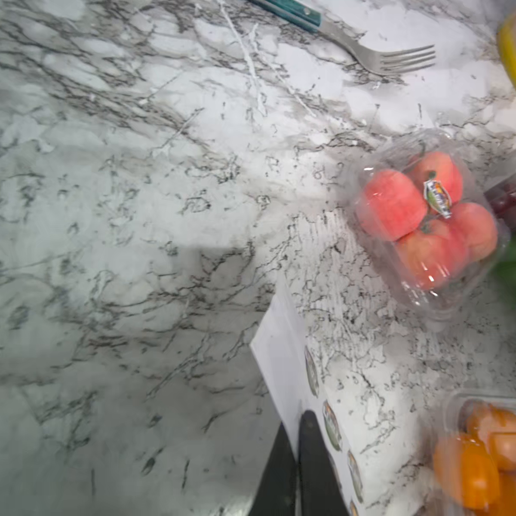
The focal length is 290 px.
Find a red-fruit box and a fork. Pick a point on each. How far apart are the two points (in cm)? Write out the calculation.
Red-fruit box: pixel (431, 233), depth ≈ 16.5 cm
Fork: pixel (385, 63), depth ≈ 25.3 cm
Difference across the image ≈ 14.9 cm
Depth difference = 25.3 − 16.5 = 8.8 cm
Straight-line distance = √(difference across the image² + depth difference²) = √(14.9² + 8.8²) = 17.3 cm
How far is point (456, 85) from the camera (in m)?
0.288
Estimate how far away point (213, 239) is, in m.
0.156
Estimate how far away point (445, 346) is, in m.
0.197
